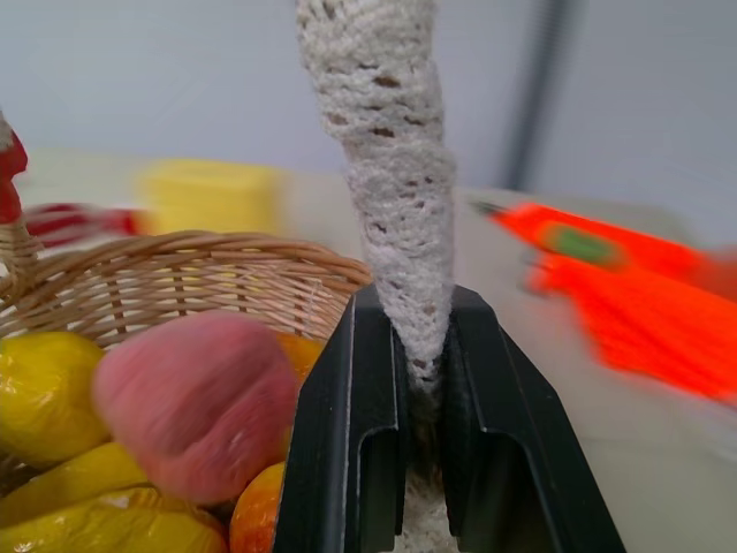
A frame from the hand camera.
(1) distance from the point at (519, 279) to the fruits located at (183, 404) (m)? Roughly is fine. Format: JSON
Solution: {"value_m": 0.35}
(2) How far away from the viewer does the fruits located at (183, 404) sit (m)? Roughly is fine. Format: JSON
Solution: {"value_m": 0.15}
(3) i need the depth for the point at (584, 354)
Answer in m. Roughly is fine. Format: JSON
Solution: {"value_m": 0.34}
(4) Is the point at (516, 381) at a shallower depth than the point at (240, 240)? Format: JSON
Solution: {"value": true}
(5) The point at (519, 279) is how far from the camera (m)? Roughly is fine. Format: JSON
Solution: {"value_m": 0.43}
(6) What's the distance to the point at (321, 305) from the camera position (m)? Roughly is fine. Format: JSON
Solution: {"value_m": 0.24}
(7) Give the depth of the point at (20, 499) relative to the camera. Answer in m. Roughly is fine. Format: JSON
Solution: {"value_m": 0.17}
